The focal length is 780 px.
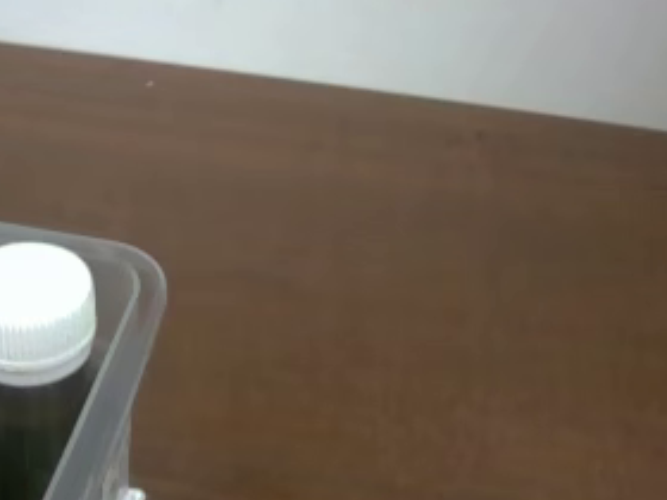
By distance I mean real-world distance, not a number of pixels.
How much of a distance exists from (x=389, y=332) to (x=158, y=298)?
17.6 cm

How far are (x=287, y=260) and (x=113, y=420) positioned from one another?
0.774 feet

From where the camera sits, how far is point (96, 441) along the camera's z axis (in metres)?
0.157

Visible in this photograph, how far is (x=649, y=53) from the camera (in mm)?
583

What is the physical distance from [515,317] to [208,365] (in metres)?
0.156

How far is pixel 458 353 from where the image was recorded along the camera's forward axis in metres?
0.356

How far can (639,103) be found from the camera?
1.981 feet

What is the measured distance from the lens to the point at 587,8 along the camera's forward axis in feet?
1.862

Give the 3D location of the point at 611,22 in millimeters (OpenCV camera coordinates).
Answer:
(197, -162, 572)

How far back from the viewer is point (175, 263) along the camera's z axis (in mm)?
382

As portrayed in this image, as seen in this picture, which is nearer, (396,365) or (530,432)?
(530,432)

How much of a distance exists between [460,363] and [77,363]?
21.4cm

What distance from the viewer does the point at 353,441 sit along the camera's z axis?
0.301m

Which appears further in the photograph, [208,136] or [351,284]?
[208,136]

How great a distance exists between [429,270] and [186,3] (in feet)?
0.973

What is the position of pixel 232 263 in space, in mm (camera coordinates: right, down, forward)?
(-52, 7, 390)

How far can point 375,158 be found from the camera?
0.507 meters

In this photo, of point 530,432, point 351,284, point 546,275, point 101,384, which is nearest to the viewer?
point 101,384

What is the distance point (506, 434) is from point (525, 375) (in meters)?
0.041

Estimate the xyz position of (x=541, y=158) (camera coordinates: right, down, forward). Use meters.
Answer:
(0.142, -0.062, 0.545)

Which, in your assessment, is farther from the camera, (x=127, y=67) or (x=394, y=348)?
(x=127, y=67)

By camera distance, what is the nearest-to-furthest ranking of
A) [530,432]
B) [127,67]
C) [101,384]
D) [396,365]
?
[101,384] < [530,432] < [396,365] < [127,67]

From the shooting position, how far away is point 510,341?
1.212ft
